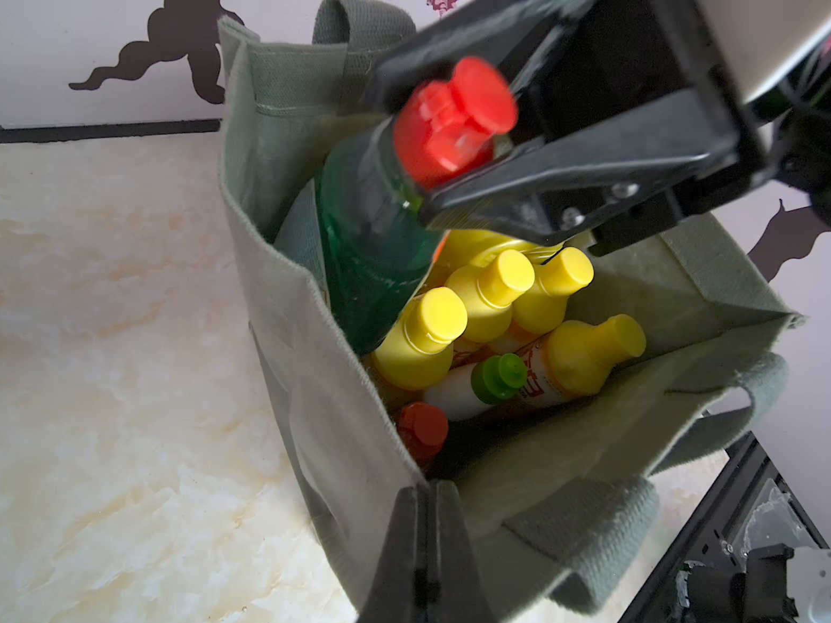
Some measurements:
Q1. Is the white bottle seen at column 451, row 394 less than 3 inches from where the fingers end? (yes/no)
A1. no

Q2. Is the green bottle seen at column 375, row 239 to the gripper's left or to its right?
A2. left

Q3. Give the vertical distance between the gripper's pointing direction and the green bottle seen at column 375, row 239 in the hand-mounted camera view. Give it in inches. A rough figure will do.
A3. up: 2

